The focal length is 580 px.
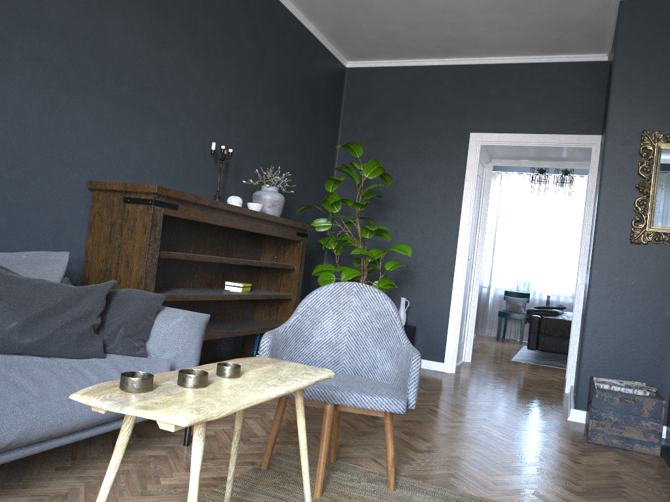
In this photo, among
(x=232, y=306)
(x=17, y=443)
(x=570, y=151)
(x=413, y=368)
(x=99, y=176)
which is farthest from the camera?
(x=570, y=151)

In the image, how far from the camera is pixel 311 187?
18.3ft

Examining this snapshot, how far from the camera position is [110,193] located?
3.01m

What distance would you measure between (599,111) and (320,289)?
3770 millimetres

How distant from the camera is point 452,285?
217 inches

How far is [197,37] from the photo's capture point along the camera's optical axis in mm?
3764

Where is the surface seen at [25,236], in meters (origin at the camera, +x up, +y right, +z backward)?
(0.11, -1.46, -2.74)

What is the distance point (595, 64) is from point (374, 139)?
211 cm

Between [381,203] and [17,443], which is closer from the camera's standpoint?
[17,443]

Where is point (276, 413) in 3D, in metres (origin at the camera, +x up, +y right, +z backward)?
(-0.63, -0.24, -2.39)

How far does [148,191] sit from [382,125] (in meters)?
3.47

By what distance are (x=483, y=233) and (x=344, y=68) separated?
2301 mm

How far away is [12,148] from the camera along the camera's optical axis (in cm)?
263

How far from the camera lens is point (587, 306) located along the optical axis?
13.2 feet

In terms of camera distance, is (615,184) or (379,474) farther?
(615,184)

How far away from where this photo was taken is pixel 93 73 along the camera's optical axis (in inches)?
118

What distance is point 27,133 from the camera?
2690mm

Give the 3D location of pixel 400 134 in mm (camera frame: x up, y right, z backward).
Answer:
(1258, 656, -5790)

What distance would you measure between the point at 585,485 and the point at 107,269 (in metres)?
2.55

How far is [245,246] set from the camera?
448 cm

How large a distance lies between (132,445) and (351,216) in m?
3.80

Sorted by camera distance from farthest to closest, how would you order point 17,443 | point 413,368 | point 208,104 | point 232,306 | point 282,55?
point 282,55 → point 232,306 → point 208,104 → point 413,368 → point 17,443

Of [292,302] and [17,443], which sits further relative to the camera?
[292,302]
